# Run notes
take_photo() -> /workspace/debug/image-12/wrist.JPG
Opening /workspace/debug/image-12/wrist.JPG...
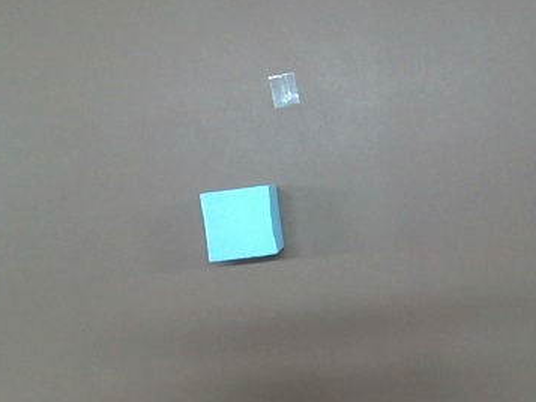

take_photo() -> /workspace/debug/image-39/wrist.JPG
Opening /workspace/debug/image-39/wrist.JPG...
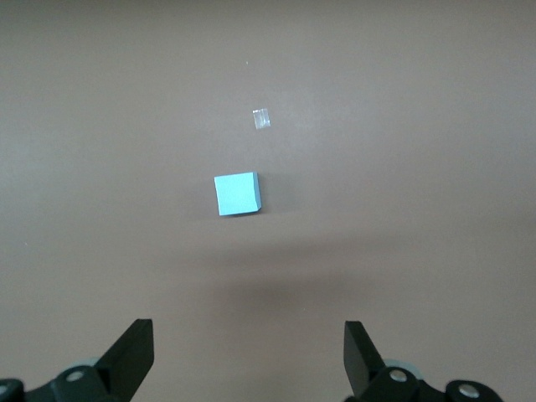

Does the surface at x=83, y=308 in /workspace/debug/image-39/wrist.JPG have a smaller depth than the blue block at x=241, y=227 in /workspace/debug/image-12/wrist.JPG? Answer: no
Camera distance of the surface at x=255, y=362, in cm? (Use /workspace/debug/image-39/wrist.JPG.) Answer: 57.5 centimetres
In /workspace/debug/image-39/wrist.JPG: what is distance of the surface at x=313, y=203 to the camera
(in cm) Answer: 54.3 centimetres
